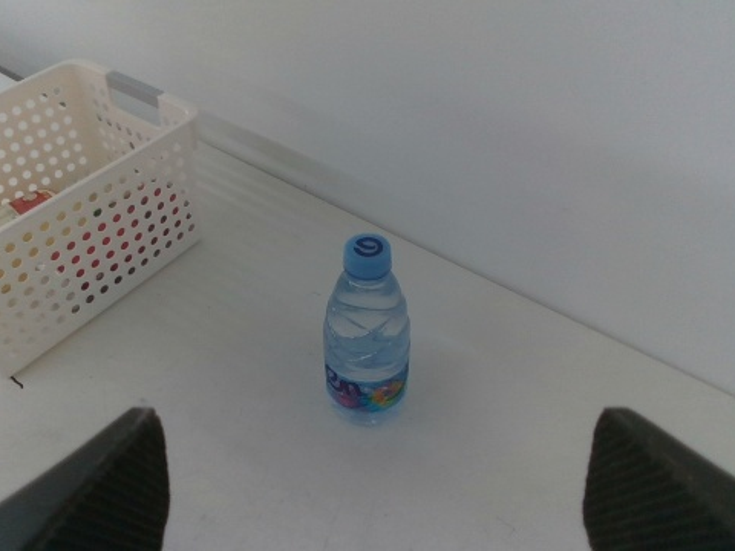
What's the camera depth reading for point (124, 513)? Approximately 98mm
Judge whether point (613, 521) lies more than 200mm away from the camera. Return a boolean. False
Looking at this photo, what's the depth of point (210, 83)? Approximately 767mm
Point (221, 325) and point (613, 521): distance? Approximately 542mm
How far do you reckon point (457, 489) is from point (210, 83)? Approximately 510mm
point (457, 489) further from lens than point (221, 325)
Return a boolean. False
